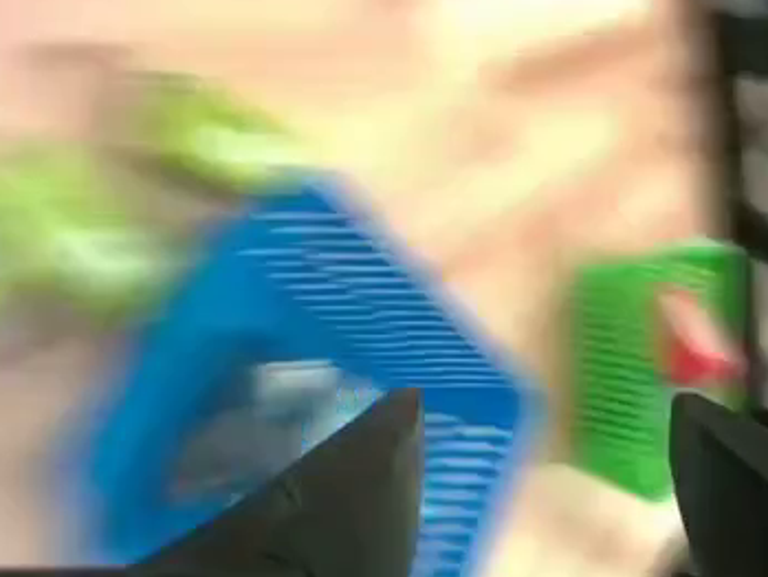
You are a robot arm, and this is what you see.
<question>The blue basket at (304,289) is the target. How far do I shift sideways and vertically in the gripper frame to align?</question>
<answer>Left: 8.1 cm, down: 3.7 cm.</answer>
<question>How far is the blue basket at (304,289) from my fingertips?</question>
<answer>Approximately 19.2 cm.</answer>
